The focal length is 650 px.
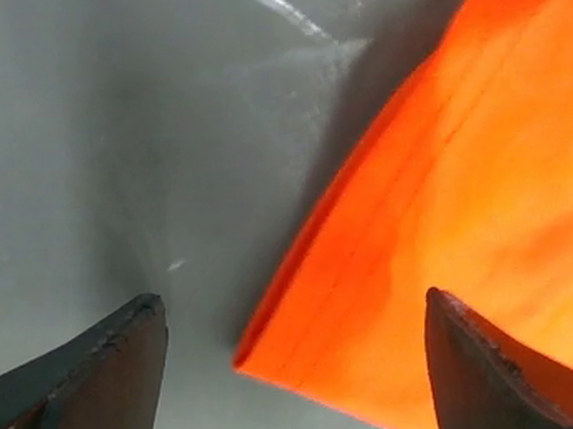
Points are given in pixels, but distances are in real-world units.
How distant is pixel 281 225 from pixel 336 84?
34 mm

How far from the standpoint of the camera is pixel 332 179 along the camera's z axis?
0.150 metres

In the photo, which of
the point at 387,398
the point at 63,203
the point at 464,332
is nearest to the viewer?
the point at 464,332

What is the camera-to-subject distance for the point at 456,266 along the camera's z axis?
0.533 feet

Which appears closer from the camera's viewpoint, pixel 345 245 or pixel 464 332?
pixel 464 332

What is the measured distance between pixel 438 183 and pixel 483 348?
0.184 feet

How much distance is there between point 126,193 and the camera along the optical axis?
13.9cm

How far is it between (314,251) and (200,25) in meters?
0.056

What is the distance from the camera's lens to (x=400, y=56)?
0.146 m

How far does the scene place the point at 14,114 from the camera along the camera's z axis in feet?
0.423

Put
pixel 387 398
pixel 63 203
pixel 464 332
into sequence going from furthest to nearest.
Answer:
pixel 387 398
pixel 63 203
pixel 464 332

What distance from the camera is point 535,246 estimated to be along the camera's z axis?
16.7 centimetres

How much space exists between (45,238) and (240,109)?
0.050 metres

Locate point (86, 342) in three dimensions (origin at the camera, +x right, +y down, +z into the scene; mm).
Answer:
(-34, 22, 109)

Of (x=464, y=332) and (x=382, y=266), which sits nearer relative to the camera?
(x=464, y=332)

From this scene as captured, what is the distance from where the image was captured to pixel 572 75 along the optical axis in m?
0.151

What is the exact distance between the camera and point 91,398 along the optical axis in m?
0.097

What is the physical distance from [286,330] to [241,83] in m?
0.059

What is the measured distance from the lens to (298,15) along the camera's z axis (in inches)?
5.41

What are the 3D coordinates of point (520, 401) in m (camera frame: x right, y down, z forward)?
(0.031, 0.025, 0.084)

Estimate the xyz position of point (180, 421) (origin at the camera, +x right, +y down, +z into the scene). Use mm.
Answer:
(-26, 51, 159)

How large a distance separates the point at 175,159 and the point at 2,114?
3.6 centimetres
